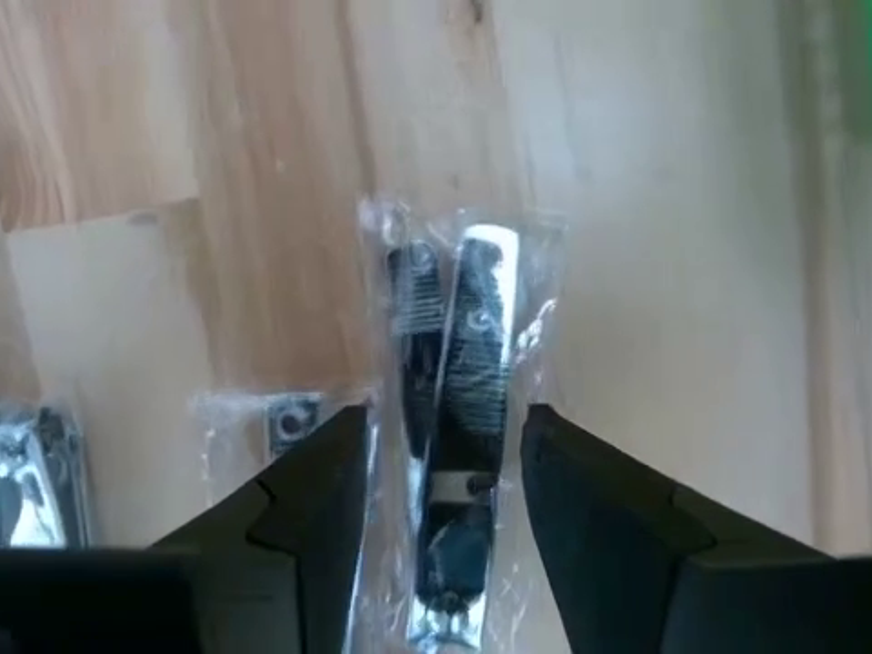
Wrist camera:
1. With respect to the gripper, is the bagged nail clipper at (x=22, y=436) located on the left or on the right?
left
